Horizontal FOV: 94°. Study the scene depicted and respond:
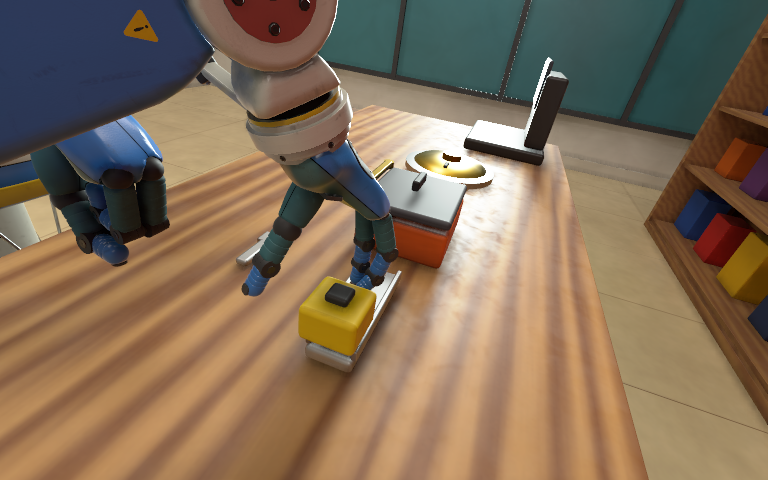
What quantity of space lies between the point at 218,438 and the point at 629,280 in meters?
2.285

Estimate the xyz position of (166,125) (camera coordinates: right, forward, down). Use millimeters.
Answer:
(-1858, 3094, -978)

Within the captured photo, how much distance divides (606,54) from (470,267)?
140.32 inches

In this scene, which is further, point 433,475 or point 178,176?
point 178,176

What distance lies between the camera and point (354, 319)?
27.5cm

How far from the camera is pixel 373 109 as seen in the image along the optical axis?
3.896 ft

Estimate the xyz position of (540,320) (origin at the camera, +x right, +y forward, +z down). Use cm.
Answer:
(17.5, 40.5, 9.0)

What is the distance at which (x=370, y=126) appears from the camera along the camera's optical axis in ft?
3.290

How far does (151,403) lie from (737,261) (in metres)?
2.577

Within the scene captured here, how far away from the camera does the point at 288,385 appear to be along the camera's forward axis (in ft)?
0.961

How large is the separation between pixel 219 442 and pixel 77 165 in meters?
0.205

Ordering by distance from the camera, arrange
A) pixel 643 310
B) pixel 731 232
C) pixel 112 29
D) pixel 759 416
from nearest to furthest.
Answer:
pixel 112 29, pixel 759 416, pixel 643 310, pixel 731 232

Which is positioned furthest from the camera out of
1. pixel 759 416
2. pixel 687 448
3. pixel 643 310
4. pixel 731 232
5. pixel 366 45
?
pixel 366 45

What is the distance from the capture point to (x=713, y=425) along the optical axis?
126.1 centimetres

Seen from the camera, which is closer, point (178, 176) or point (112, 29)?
point (112, 29)

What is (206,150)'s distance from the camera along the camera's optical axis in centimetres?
274.4

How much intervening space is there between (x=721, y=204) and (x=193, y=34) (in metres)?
3.022

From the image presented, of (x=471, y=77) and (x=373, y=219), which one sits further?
(x=471, y=77)

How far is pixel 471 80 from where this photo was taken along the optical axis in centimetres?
353.5

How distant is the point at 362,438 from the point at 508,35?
3.778m

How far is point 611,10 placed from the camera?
116.40 inches

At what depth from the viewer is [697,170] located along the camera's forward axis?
7.507 ft

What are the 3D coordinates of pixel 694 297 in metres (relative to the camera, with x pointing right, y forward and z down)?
(1.620, 1.889, 0.300)
